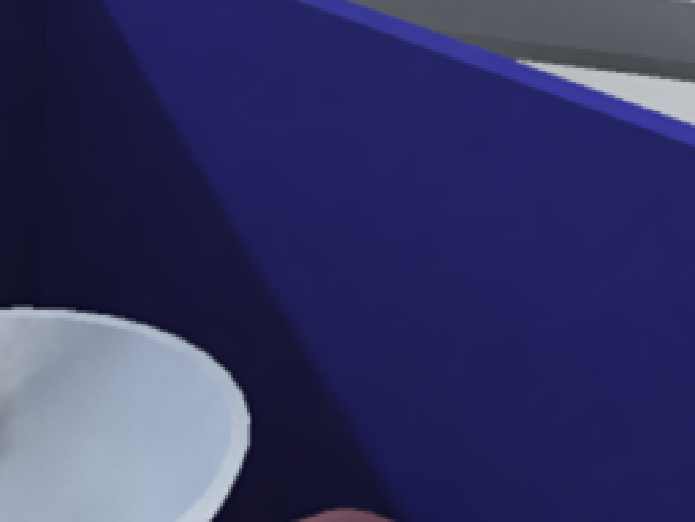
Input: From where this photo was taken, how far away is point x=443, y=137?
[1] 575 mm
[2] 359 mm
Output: 2
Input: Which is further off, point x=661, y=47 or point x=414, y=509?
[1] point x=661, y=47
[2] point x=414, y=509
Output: 1
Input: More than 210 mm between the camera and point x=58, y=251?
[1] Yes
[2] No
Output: 1
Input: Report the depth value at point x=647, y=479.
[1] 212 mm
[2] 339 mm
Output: 2
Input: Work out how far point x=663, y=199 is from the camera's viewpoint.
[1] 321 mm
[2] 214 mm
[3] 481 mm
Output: 1
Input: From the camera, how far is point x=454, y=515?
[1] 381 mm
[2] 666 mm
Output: 1
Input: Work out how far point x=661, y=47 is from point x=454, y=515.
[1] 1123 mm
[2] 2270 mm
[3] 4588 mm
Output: 1
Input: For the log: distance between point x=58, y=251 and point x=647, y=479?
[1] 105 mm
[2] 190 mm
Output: 2
